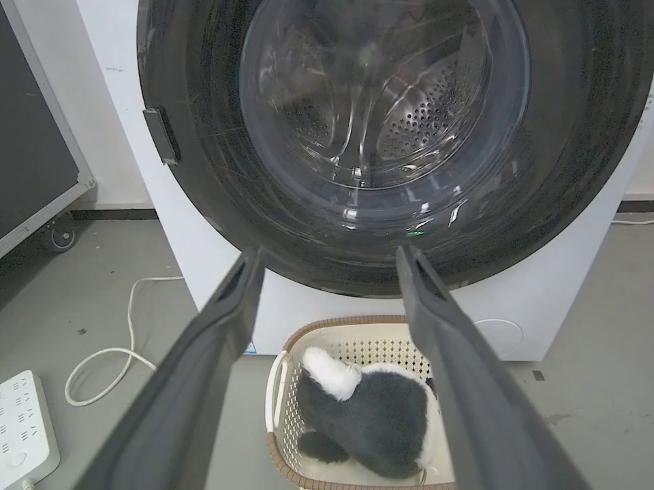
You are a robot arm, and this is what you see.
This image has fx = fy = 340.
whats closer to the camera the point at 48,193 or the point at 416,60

the point at 416,60

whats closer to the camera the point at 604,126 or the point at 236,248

the point at 604,126

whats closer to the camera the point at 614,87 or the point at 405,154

the point at 614,87

